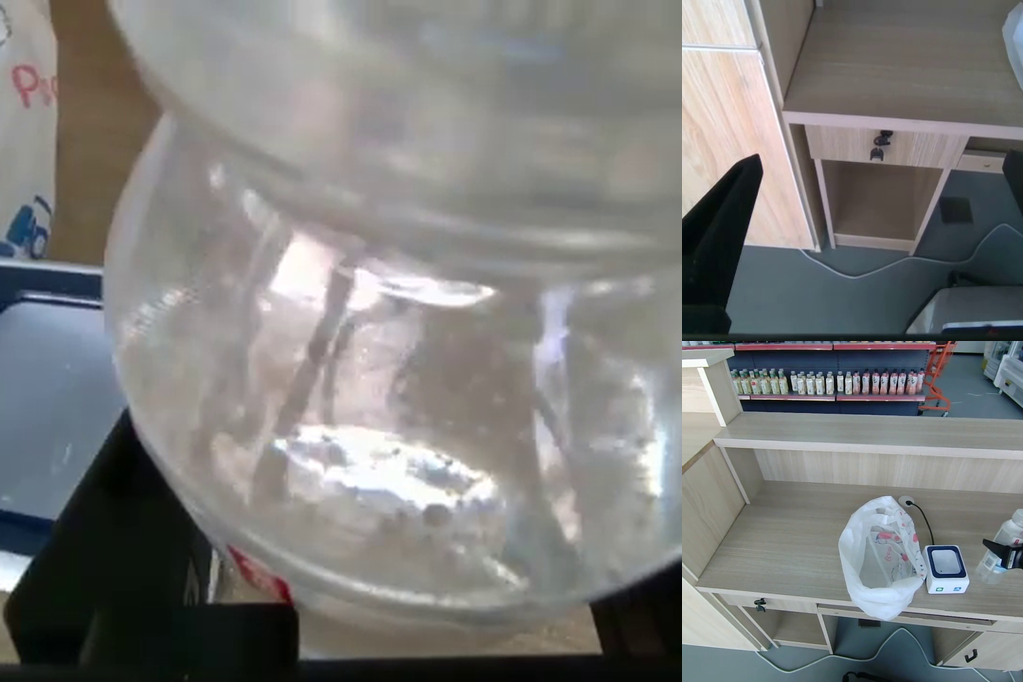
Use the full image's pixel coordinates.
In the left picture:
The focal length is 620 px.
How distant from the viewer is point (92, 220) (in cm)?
31.6

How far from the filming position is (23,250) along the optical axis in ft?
0.89

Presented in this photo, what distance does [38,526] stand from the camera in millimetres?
223

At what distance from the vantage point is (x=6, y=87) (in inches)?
10.03
